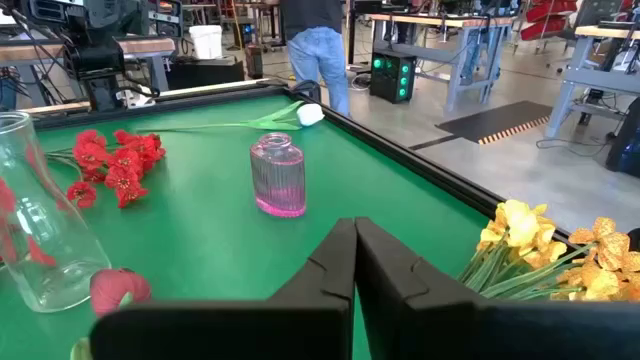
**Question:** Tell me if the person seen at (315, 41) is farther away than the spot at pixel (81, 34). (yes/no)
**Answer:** Yes.

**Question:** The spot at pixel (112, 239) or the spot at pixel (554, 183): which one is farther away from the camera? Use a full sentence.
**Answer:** Ranking the spot at pixel (112, 239) and the spot at pixel (554, 183) by depth, the farther comes out as the spot at pixel (554, 183).

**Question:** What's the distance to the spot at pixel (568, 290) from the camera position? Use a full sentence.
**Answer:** Measured from the camera, the spot at pixel (568, 290) is 22.7 cm away.

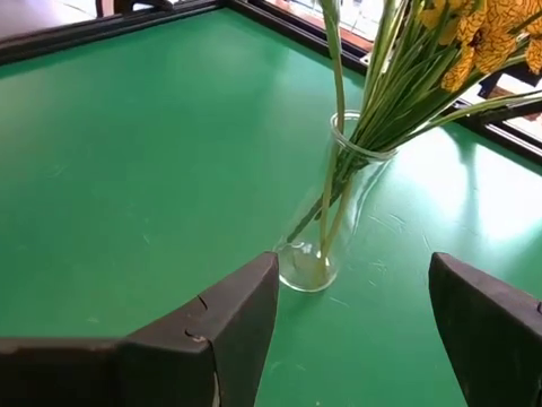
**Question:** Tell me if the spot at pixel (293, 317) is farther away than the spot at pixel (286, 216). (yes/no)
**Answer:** No.

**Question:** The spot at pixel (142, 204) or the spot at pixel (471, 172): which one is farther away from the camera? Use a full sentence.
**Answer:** Ranking the spot at pixel (142, 204) and the spot at pixel (471, 172) by depth, the farther comes out as the spot at pixel (471, 172).

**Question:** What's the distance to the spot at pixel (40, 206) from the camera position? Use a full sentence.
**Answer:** Measured from the camera, the spot at pixel (40, 206) is 31.5 cm away.

